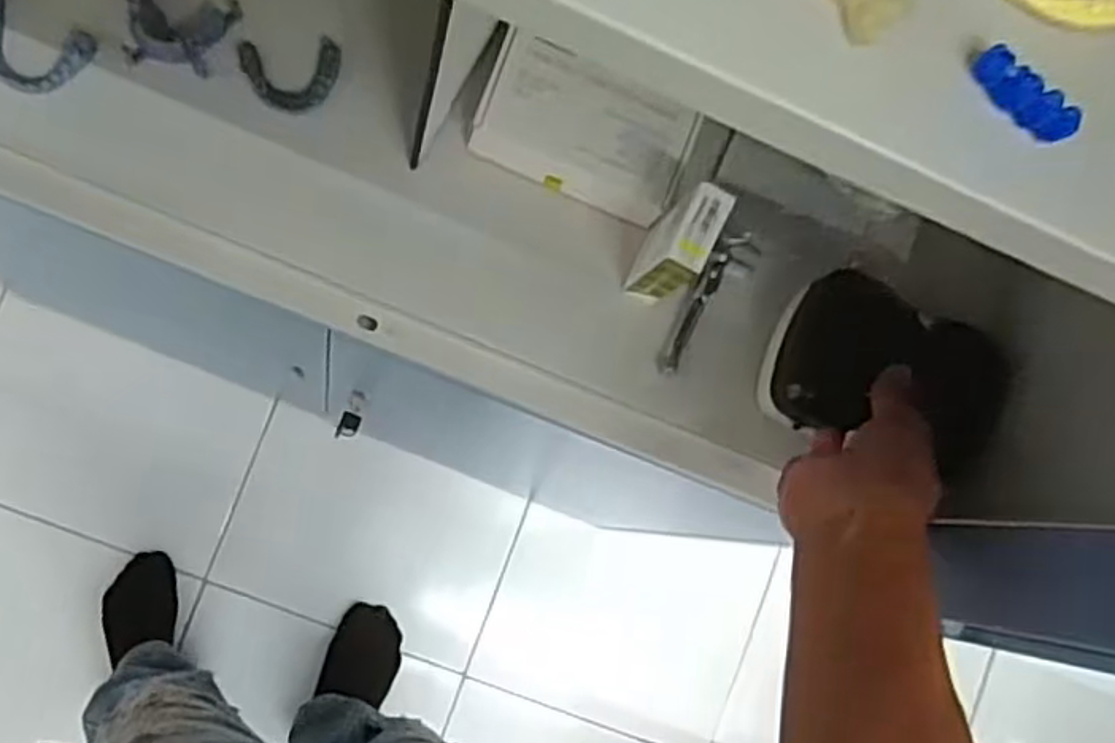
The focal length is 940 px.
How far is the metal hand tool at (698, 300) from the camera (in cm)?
65.9
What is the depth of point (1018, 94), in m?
0.247
